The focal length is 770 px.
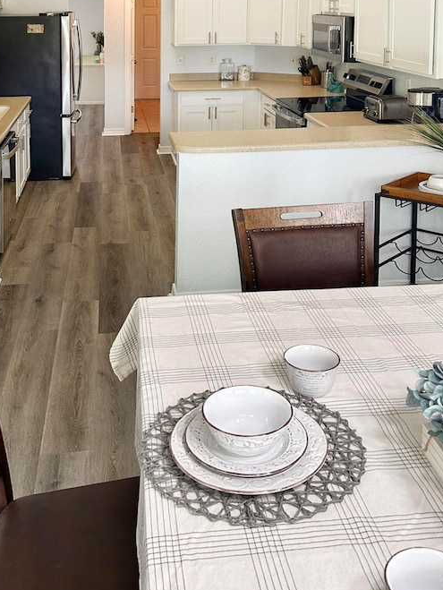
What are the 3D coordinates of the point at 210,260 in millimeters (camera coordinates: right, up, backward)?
(-56, 180, -3962)

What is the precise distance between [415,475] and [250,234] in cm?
118

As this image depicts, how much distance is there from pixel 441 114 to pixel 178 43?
4193 mm

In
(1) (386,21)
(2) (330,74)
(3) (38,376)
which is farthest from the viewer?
(2) (330,74)

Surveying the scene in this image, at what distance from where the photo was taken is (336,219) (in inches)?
94.8

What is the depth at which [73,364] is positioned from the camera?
367 centimetres

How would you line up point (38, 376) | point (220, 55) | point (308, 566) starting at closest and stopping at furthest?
point (308, 566) → point (38, 376) → point (220, 55)

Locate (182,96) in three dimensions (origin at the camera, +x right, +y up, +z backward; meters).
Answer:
(-0.41, 2.07, -7.98)

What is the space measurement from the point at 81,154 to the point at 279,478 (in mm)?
8362

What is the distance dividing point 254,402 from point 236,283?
2.65 metres

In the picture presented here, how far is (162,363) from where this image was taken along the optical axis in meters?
1.69

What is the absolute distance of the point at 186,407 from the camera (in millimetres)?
1485

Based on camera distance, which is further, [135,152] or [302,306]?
[135,152]

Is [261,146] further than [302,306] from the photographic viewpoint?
Yes

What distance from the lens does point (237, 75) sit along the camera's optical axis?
8.61 metres

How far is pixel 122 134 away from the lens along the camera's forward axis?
34.3ft

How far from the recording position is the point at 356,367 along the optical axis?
168cm

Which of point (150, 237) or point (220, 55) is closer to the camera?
point (150, 237)

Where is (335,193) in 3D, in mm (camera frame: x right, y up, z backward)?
(592, 527, -3996)

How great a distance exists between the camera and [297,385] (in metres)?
1.53

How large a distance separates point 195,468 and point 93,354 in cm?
257

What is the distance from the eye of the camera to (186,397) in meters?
1.53

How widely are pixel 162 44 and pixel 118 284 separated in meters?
4.56
